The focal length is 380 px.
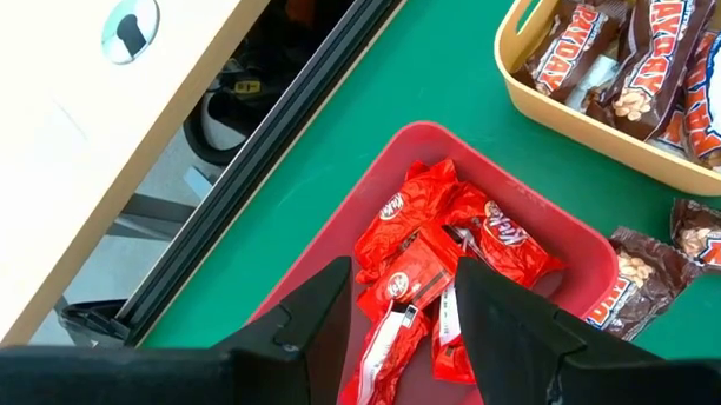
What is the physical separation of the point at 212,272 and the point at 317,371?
27.9cm

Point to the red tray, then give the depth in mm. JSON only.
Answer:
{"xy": [567, 228], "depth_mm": 186}

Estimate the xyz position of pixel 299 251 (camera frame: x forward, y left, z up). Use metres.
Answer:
(0.293, 0.047, -0.038)

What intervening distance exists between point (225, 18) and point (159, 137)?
0.124 m

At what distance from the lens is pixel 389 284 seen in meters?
0.236

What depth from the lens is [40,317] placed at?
1.236 ft

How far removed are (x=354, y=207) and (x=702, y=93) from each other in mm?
181

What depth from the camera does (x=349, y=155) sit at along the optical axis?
29.3 cm

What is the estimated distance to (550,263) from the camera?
0.221 m

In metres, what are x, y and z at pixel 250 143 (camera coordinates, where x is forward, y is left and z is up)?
(0.309, 0.089, 0.048)

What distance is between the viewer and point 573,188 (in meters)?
0.235

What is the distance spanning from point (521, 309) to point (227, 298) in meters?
0.280

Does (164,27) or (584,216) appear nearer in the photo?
(584,216)

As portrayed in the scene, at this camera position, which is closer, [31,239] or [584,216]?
[584,216]

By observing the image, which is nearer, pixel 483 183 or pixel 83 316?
pixel 483 183

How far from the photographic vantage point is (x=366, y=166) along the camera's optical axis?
0.286 m

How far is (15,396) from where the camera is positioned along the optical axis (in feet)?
0.121

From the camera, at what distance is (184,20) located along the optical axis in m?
0.351
